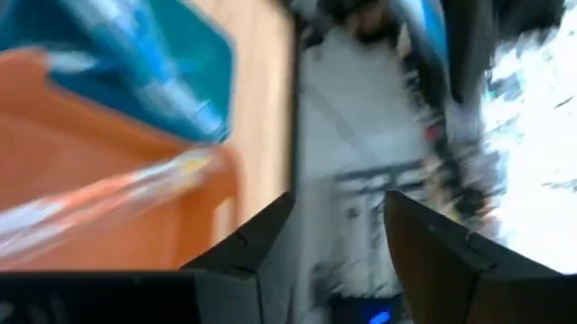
Measured at the fingertips, my distance to the orange tray located at 43,116 is 233 mm.
Projected onto the approach axis, the distance from the fingertips to the orange toothbrush located at 103,199 comes to 113 mm.
To line the gripper up with the orange toothbrush located at 103,199, it needs to move 161 mm to the left.
